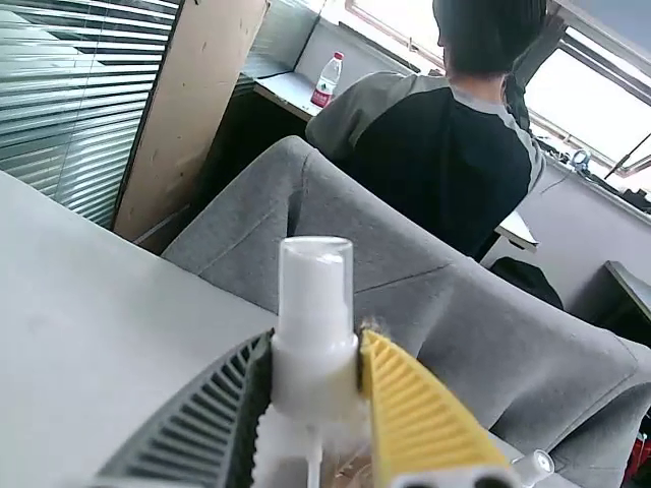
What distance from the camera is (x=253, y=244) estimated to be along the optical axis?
48.6 cm

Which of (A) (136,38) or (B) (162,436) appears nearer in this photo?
(B) (162,436)

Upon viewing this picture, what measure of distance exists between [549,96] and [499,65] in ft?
4.217

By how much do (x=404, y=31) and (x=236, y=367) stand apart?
1.943 meters

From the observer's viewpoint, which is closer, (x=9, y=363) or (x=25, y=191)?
(x=9, y=363)

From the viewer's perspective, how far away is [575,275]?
2075 millimetres

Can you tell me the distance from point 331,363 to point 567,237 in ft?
7.137

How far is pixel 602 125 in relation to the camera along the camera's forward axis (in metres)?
1.850

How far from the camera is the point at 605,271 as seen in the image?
2043 mm

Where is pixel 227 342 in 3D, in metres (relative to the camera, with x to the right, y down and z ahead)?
(-0.108, 0.106, 0.498)

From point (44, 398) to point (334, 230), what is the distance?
28.4 cm

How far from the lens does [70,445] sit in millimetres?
337

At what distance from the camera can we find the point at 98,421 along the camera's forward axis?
0.363m

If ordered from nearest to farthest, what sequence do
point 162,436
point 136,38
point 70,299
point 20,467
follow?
1. point 162,436
2. point 20,467
3. point 70,299
4. point 136,38

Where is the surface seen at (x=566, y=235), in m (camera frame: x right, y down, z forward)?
(1.044, -0.041, 2.015)

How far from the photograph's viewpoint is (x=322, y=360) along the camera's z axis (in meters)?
0.112

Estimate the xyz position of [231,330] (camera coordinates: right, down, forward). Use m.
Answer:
(-0.108, 0.097, 0.517)

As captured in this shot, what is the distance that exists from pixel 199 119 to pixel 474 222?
68.9 cm

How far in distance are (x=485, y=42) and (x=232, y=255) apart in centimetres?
54.1

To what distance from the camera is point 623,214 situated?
6.372ft

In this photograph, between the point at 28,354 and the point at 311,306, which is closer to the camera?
the point at 311,306

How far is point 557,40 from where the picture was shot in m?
1.719

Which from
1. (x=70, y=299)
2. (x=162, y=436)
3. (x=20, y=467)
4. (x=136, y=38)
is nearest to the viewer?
(x=162, y=436)
